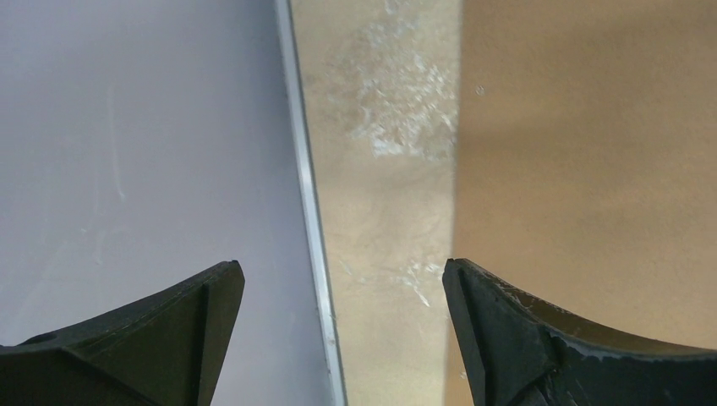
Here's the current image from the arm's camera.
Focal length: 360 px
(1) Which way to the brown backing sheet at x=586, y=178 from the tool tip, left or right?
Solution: right
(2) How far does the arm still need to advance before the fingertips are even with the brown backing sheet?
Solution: 7.6 centimeters
